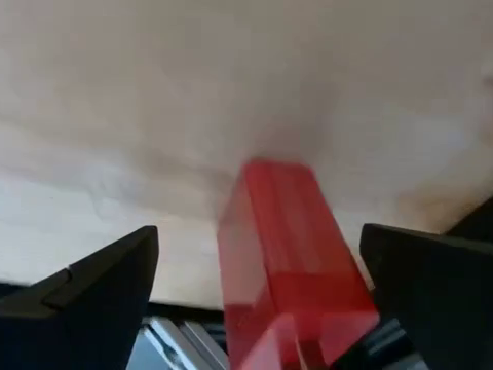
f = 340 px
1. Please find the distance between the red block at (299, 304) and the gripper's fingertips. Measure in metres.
0.034 m
